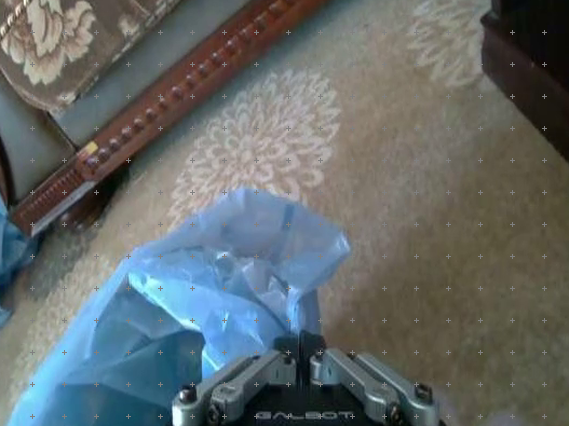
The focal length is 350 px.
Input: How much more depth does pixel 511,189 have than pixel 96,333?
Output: Around 21.8 cm.
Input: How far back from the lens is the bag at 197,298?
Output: Around 24.1 cm.
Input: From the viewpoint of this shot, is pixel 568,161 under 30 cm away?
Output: No.
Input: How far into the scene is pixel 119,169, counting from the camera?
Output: Around 111.1 cm.
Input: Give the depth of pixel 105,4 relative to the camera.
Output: Around 67.4 cm.
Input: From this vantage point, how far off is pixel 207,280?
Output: Around 24.5 cm.
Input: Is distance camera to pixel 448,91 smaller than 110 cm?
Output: Yes.
